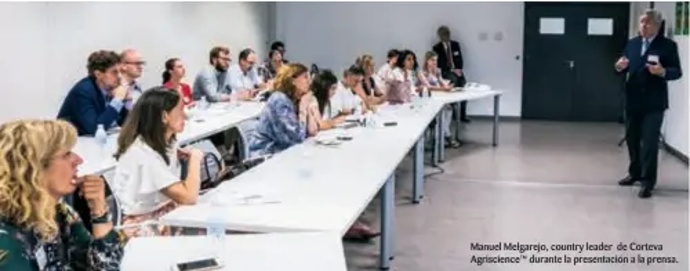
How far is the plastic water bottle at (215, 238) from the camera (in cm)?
268.2
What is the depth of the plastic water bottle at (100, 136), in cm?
479.3
